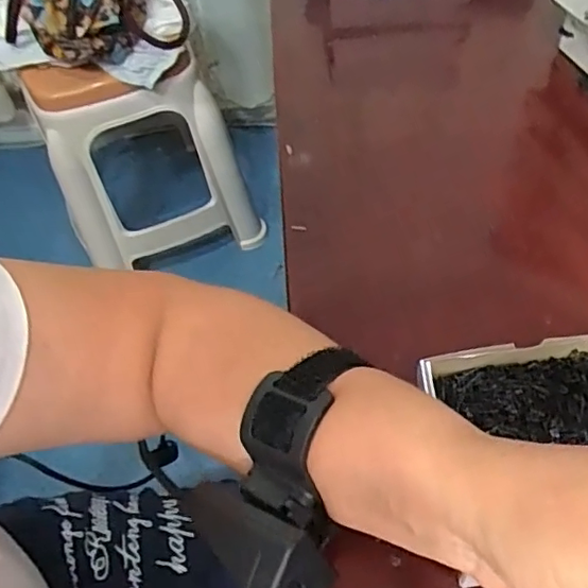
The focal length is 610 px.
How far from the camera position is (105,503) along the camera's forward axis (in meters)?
0.518

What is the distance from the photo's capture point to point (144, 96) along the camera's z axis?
3.270 ft

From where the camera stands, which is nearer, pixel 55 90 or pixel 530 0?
pixel 530 0

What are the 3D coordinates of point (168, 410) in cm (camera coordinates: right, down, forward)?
(-5.9, 5.5, 29.3)

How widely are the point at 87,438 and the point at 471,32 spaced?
48.8 cm

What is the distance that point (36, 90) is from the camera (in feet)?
3.291

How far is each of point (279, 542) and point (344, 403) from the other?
0.056 m

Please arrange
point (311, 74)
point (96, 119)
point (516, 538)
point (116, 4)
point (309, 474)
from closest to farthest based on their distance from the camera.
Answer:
point (516, 538)
point (309, 474)
point (311, 74)
point (116, 4)
point (96, 119)

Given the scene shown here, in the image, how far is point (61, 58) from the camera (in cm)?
96.7

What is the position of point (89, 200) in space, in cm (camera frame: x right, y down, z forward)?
(-37.8, -17.5, 115.5)

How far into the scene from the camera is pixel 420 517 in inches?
7.87

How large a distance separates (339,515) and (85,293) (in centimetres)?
15.6

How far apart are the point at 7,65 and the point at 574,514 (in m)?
1.091

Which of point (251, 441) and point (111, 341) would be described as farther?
point (111, 341)

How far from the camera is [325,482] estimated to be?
9.12 inches

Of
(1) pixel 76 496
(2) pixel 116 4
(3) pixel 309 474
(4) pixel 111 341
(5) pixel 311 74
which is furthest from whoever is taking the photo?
(2) pixel 116 4

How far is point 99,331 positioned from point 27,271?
0.148 ft

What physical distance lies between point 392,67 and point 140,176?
99.9 centimetres

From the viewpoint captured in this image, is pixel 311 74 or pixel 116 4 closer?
pixel 311 74

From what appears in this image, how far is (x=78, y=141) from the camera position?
1027 mm

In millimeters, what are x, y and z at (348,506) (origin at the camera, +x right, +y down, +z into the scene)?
(21, 81, 231)

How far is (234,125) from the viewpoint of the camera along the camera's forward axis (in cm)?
154.6

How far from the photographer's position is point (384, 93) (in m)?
0.647
